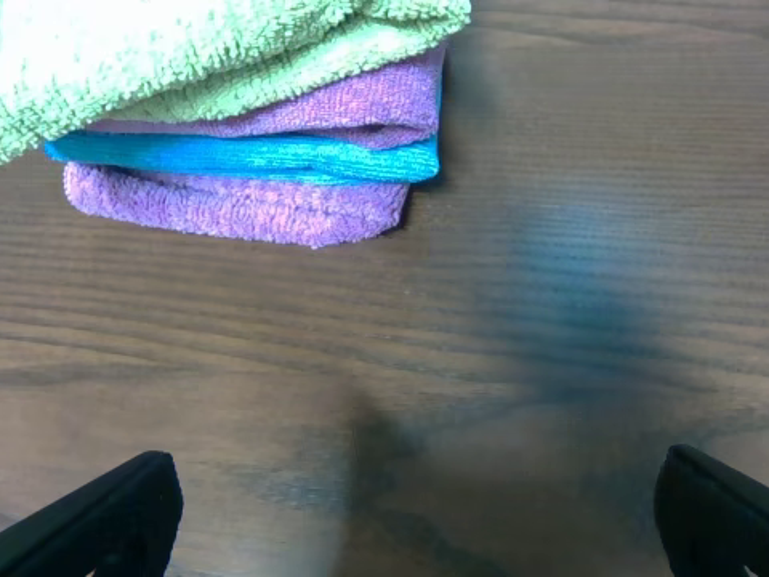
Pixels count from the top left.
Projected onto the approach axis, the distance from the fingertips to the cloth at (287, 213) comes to 137 mm.
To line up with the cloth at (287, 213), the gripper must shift left.
